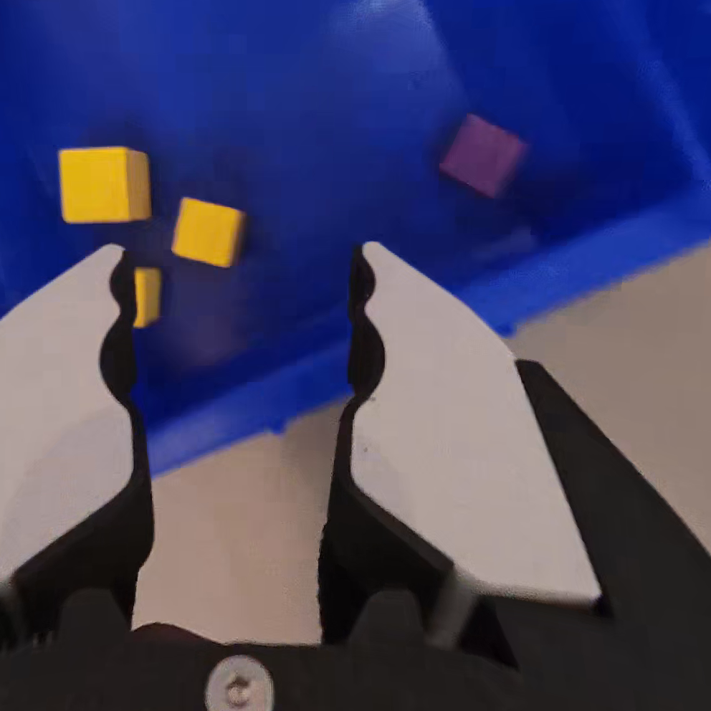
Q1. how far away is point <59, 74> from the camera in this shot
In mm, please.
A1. 197 mm

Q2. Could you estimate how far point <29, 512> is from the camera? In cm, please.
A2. 6.4 cm

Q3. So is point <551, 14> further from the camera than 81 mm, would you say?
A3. yes

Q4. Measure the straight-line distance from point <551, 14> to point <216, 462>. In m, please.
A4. 0.197 m

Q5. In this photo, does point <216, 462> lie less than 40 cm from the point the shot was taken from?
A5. yes

